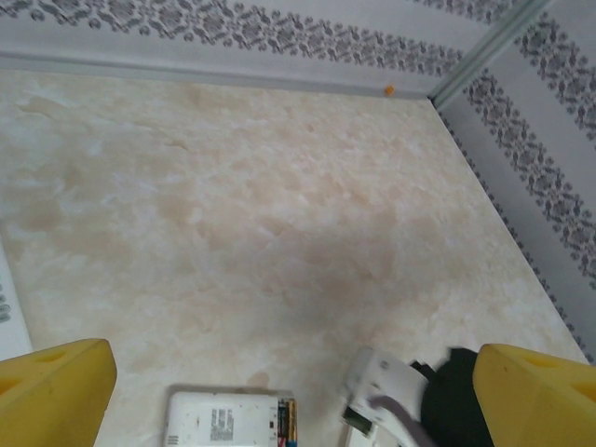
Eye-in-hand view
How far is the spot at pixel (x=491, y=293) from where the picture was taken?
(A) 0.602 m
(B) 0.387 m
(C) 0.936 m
(A)
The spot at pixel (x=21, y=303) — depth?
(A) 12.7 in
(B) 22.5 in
(A)
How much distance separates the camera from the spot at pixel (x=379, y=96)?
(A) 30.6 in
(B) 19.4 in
(A)
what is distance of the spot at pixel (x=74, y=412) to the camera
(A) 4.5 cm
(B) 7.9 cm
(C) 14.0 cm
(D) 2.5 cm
(B)
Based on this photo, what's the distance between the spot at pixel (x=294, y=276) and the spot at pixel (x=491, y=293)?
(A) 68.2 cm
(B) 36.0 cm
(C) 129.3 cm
(B)
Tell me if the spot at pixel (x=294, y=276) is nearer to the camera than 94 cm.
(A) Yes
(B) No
(A)
